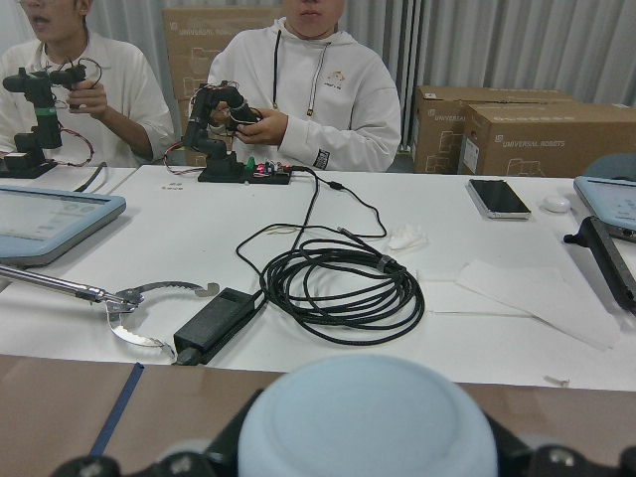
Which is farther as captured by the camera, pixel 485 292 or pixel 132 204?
pixel 132 204

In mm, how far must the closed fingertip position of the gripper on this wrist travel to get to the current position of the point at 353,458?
52

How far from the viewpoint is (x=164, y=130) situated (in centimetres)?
139.7

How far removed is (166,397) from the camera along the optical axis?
1.310 feet

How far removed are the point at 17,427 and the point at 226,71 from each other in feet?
3.743

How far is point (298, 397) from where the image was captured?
12.6 centimetres

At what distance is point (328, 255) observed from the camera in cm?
71.8

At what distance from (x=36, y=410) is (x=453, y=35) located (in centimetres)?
306.9

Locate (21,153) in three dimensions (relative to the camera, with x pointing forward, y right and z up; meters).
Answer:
(1.019, -0.661, 0.189)

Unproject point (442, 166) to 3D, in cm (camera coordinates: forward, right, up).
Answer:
(289.1, 76.6, 45.1)

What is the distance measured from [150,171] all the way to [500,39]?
261.4cm

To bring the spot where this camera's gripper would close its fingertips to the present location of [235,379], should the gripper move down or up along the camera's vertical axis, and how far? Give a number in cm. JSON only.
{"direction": "down", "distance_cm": 6.9}

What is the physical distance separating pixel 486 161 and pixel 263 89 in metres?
1.525

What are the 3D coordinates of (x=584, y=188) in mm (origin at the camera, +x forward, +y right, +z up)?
(890, 511, 97)

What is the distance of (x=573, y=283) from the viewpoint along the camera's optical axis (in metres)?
0.677

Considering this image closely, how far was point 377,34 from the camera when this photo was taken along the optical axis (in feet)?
9.552

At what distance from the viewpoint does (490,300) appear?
0.641 m

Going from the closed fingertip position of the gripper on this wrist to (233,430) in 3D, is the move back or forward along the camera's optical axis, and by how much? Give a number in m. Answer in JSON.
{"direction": "back", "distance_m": 0.030}

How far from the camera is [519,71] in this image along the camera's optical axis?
2970 millimetres

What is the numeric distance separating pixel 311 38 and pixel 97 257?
0.832 meters

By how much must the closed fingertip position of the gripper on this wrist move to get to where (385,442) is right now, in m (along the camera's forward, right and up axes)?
(-0.048, 0.004, 0.008)

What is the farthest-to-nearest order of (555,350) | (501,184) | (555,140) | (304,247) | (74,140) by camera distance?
(555,140)
(74,140)
(501,184)
(304,247)
(555,350)

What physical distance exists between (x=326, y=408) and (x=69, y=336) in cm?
55.8

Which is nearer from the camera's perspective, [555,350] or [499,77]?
[555,350]

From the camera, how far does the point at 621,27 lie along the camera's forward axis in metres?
2.820

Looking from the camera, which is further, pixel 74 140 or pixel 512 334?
pixel 74 140

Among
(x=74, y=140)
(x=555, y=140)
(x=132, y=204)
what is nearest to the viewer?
(x=132, y=204)
